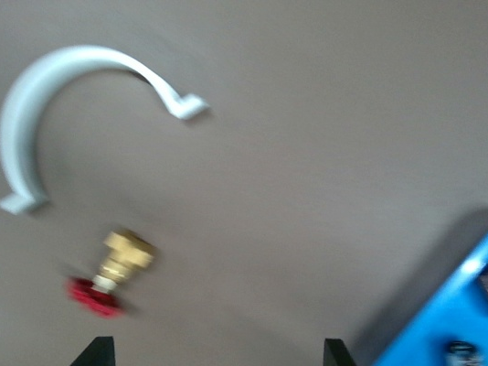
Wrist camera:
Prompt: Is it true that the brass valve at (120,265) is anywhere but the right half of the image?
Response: yes

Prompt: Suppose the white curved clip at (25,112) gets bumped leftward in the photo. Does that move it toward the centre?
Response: no

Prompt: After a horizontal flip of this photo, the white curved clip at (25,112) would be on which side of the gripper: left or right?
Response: right

